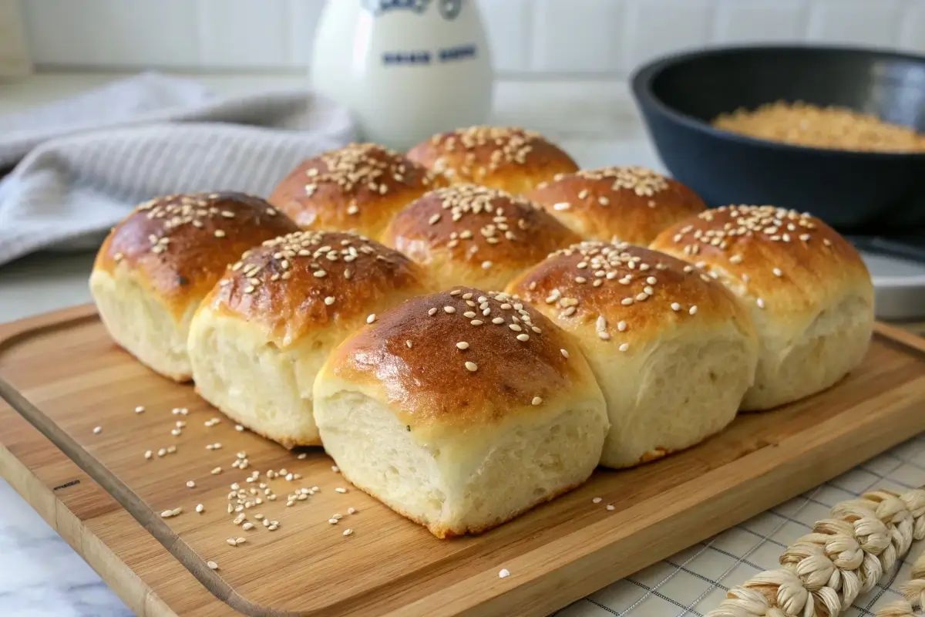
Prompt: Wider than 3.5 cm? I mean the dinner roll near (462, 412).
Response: Yes

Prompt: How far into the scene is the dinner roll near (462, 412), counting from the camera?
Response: Roughly 40.6 cm

